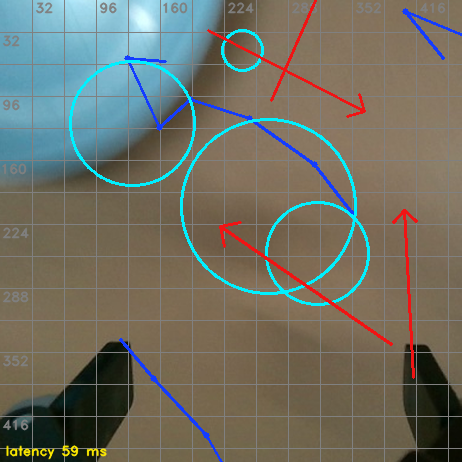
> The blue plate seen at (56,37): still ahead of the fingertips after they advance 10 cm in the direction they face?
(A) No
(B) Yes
(A) No
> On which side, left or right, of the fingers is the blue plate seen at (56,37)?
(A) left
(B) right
(A) left
